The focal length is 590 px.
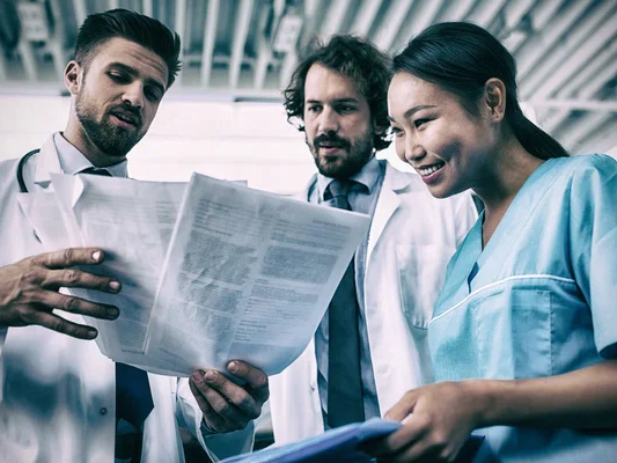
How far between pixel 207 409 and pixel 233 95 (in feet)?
9.45

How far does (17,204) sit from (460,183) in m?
0.89

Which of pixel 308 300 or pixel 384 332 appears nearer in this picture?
pixel 308 300

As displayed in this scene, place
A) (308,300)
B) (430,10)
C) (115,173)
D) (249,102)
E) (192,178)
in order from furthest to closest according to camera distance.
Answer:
1. (249,102)
2. (430,10)
3. (115,173)
4. (308,300)
5. (192,178)

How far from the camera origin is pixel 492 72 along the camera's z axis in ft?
3.62

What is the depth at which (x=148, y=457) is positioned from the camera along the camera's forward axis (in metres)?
1.19

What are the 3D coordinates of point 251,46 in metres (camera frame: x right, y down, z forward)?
(-0.33, -1.09, 3.50)

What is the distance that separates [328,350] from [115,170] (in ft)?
2.29

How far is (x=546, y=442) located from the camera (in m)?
0.78

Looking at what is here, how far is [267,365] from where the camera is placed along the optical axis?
3.41ft

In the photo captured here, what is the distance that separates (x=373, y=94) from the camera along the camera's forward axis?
1968 mm

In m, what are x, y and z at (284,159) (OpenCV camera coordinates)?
(-0.17, -0.49, 4.02)

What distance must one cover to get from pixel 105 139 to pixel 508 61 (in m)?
0.91

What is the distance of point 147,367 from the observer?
101cm

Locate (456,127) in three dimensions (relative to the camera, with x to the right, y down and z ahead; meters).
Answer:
(0.26, -0.18, 1.06)

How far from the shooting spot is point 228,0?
3.08 meters

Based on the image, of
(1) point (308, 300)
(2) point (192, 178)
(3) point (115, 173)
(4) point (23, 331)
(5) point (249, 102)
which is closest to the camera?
(2) point (192, 178)

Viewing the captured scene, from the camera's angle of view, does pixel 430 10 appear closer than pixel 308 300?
No

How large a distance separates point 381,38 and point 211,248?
2792mm

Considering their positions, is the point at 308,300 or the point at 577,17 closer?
the point at 308,300

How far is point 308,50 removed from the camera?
232cm

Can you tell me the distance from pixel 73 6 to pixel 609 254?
2951 millimetres

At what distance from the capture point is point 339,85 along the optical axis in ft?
6.21
